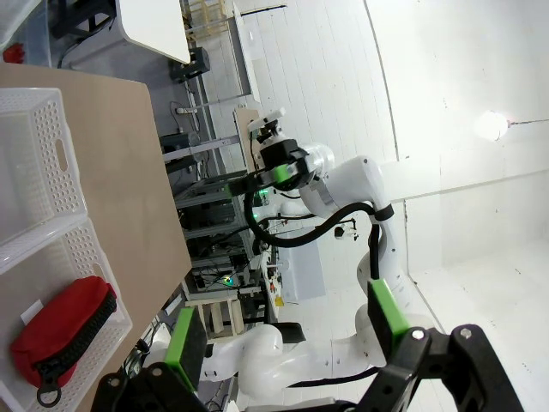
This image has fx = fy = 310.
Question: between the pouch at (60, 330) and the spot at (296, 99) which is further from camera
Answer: the spot at (296, 99)

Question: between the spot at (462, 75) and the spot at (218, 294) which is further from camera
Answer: the spot at (462, 75)

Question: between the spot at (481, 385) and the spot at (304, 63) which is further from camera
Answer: the spot at (304, 63)

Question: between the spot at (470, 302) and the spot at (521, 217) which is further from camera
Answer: the spot at (521, 217)

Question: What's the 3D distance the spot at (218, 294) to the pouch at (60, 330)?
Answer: about 8 feet

